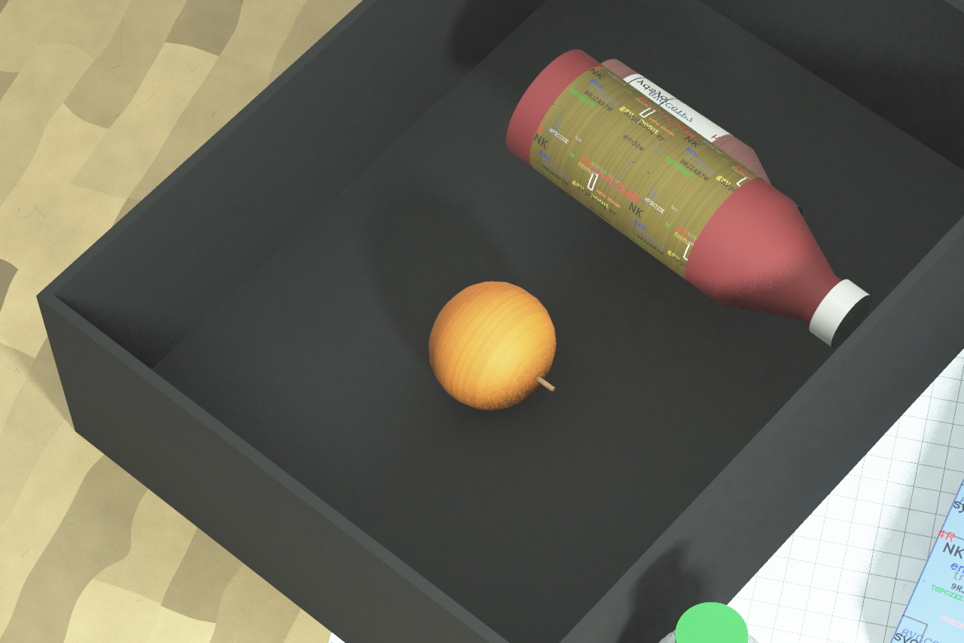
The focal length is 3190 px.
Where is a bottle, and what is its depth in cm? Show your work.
Location: (679, 196)
Edge pixels: (528, 88), (857, 325)
Size in pixels = √((857 − 528)² + (325 − 88)²) = 405 px
True size ≈ 19.3 cm
Distance = focal length × true size / size in pixels = 3190 × 19.3 / 405 = 152.0 cm
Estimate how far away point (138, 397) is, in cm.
143.8
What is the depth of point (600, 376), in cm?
154.3
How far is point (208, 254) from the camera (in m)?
1.536
